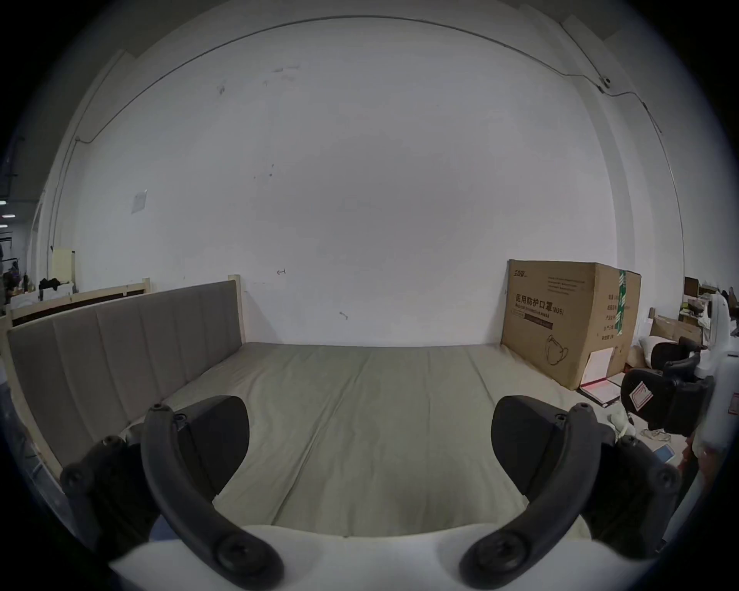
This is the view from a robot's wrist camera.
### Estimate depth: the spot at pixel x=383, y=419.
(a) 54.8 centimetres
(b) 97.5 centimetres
(a) 54.8 centimetres

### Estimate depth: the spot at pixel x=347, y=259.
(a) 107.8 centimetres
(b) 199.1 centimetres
(a) 107.8 centimetres

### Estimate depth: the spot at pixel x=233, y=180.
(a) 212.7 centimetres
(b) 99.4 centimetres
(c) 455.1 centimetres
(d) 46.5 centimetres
(b) 99.4 centimetres

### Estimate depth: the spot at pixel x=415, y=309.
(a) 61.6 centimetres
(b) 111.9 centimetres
(b) 111.9 centimetres

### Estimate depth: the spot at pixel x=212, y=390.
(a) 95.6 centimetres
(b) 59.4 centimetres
(b) 59.4 centimetres

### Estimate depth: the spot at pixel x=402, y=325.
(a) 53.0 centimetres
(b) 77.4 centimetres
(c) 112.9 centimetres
(c) 112.9 centimetres

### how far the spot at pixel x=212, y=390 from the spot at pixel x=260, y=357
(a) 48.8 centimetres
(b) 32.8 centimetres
(b) 32.8 centimetres

